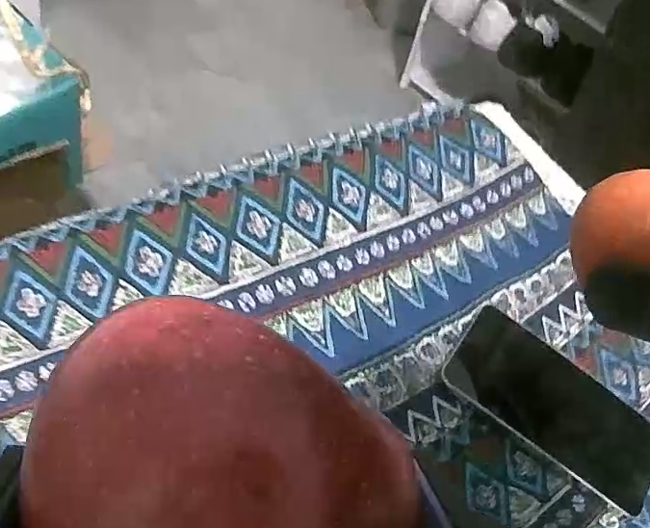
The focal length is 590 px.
what depth is the spot at <234, 514> at
No need to be exact. -> 0.07 metres
what depth is the spot at <455, 429> at
No need to be exact. -> 0.33 metres
what depth is the spot at <528, 382> at
No need to be exact. -> 0.35 metres
